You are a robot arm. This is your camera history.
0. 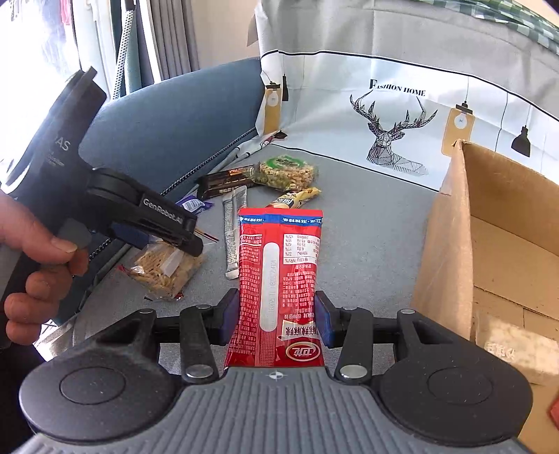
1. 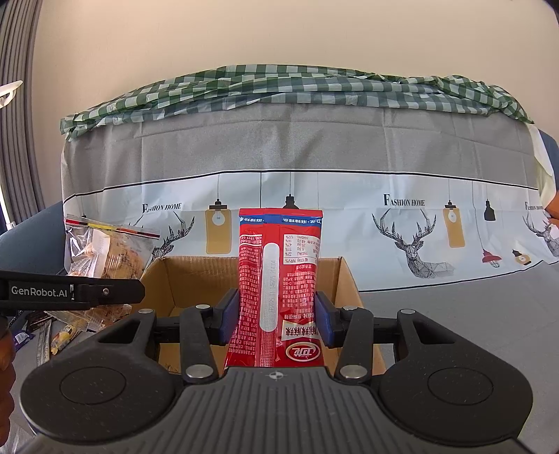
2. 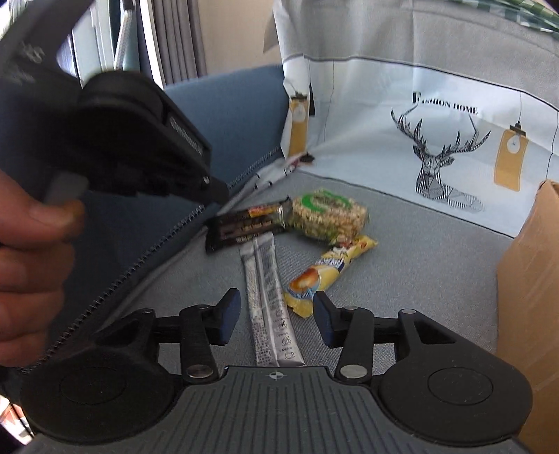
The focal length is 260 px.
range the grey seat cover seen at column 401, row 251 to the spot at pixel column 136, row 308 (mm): 290
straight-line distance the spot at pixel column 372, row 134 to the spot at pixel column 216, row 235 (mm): 322
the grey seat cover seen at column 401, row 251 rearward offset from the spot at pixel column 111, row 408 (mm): 235
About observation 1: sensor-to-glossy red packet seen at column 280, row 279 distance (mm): 147
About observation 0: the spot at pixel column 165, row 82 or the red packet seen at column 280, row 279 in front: red packet seen at column 280, row 279
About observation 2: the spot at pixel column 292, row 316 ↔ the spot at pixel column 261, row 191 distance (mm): 211
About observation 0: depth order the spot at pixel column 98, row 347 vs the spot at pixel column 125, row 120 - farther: spot at pixel column 125, row 120
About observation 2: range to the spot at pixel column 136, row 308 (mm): 229
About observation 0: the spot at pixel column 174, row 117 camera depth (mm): 332
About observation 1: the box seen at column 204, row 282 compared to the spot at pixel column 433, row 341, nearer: spot at pixel column 433, row 341
